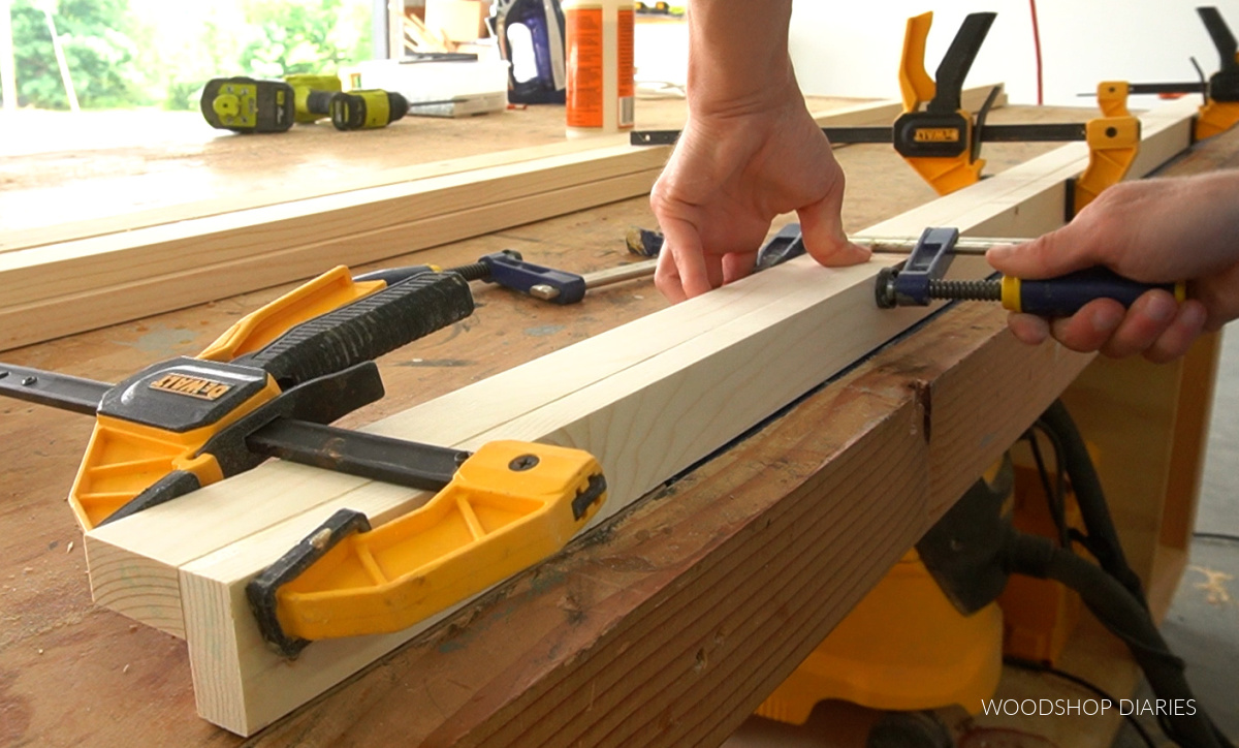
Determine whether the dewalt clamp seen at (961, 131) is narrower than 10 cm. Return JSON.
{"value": false}

